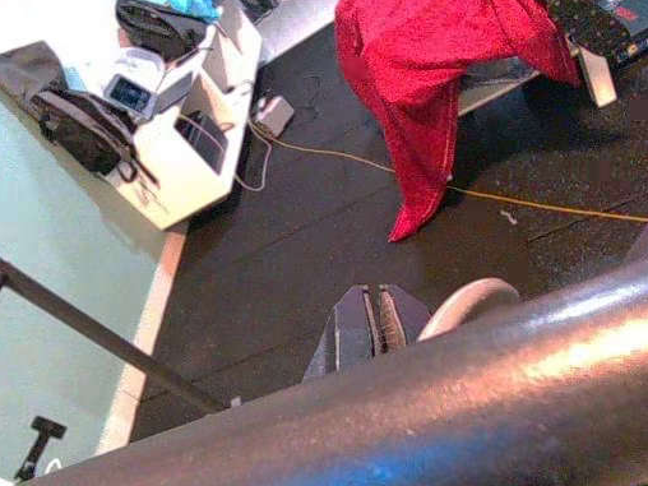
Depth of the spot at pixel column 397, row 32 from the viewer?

3.6 ft

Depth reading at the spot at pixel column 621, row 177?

3.6 ft

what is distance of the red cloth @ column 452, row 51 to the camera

3.4 ft

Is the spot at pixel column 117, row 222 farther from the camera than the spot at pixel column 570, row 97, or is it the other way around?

the spot at pixel column 117, row 222

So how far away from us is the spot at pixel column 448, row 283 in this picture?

3.9 ft

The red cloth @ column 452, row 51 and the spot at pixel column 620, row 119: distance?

1.6 ft

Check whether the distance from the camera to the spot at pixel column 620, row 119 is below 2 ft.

no

